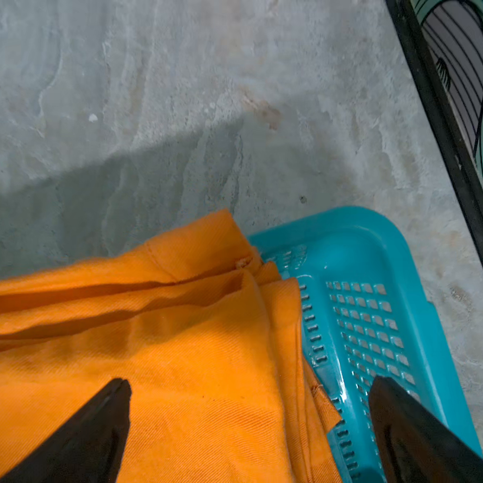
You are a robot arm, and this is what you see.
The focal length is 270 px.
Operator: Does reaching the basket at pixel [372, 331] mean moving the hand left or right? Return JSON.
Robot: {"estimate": "right"}
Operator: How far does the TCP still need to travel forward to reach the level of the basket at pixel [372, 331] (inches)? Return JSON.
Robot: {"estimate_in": 3.4}
